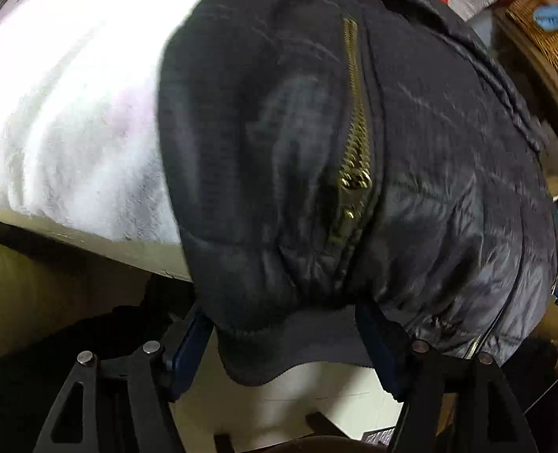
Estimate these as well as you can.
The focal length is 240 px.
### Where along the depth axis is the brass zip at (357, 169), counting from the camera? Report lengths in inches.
approx. 3.7 in

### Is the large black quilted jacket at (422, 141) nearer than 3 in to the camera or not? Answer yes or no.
no

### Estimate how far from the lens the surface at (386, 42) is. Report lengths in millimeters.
approx. 93 mm

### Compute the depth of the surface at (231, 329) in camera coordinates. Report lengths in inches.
approx. 4.0 in

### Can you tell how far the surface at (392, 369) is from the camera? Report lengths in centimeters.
approx. 6.4 cm

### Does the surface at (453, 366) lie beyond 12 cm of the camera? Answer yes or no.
no

